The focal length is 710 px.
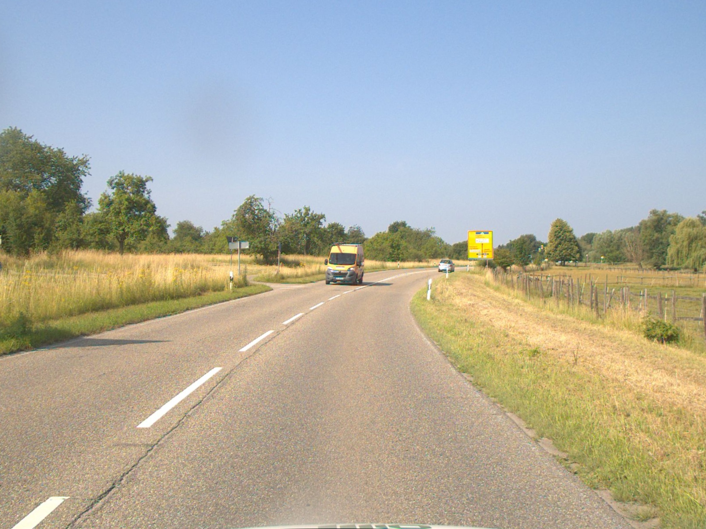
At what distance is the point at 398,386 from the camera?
29.6 feet

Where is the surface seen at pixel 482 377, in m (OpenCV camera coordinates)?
(1.80, 1.50, 9.94)

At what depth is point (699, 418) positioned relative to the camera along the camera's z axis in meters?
7.13

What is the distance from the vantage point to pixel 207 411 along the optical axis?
24.1 ft

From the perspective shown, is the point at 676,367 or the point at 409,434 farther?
the point at 676,367

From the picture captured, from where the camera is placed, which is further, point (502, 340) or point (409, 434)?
point (502, 340)

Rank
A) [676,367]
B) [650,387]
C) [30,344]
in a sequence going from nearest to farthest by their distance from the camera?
[650,387] → [30,344] → [676,367]

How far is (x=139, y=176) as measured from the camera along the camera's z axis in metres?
66.5

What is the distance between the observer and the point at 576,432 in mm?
6426

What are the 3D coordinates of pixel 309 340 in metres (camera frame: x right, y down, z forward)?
(-0.88, 1.48, 14.46)

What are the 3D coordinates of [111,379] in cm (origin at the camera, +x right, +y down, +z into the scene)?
(-312, 142, 914)

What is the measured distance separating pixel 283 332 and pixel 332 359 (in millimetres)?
4663

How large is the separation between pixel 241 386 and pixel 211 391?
0.61 m

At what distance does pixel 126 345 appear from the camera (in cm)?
1303

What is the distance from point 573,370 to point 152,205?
2340 inches

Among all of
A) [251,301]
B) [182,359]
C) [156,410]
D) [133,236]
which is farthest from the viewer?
[133,236]

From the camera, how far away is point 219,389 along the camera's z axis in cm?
854

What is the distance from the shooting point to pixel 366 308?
83.5 ft

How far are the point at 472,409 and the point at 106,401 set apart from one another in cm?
399

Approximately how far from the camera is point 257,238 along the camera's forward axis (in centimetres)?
7630

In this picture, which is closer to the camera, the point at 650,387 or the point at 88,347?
the point at 650,387

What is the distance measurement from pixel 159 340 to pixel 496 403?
803cm

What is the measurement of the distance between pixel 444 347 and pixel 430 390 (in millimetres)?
4898
